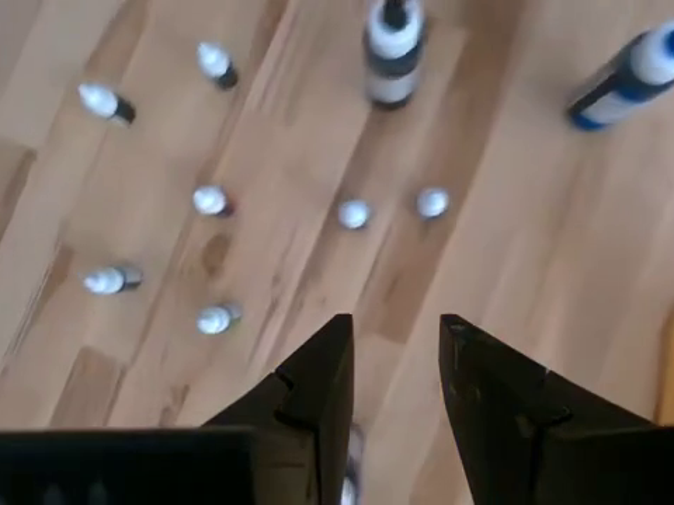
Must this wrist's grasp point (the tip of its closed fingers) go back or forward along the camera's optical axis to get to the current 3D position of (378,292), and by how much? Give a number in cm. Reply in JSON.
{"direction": "forward", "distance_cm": 21.7}

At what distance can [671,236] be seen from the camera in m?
0.310

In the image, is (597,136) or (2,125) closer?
(597,136)

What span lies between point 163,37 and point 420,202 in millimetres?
230

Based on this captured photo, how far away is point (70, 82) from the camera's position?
0.348 meters

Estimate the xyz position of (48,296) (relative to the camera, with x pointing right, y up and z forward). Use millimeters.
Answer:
(-214, -33, 345)

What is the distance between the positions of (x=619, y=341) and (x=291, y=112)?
0.940 ft

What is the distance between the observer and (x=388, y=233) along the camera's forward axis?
0.326m

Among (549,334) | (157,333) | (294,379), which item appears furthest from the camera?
(157,333)

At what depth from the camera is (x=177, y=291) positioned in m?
0.338

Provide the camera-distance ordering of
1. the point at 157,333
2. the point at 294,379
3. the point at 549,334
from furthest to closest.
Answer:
the point at 157,333
the point at 549,334
the point at 294,379

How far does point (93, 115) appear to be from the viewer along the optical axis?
1.136 feet

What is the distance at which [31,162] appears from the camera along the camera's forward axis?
0.349m

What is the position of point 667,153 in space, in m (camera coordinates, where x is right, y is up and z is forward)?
(0.237, 0.071, 0.312)

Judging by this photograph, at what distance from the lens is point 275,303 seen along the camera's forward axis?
1.087 feet

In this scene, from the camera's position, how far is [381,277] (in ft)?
1.069

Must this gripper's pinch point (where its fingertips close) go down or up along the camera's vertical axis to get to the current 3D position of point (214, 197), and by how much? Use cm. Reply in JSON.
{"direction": "up", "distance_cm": 5.5}

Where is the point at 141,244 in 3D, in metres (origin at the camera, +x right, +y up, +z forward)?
(-0.144, 0.006, 0.341)

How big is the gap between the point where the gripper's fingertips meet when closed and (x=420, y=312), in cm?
22.0

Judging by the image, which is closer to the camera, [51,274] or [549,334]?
[549,334]

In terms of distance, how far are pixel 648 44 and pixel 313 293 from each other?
0.811 feet

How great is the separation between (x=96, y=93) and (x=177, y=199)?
8.6 centimetres

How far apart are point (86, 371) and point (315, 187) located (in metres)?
0.216

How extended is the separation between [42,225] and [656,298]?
17.72 inches

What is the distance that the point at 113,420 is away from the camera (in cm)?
33.8

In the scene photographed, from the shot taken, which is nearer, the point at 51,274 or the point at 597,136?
the point at 597,136

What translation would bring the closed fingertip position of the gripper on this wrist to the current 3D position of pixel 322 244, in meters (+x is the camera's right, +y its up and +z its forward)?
(-0.026, 0.024, 0.221)
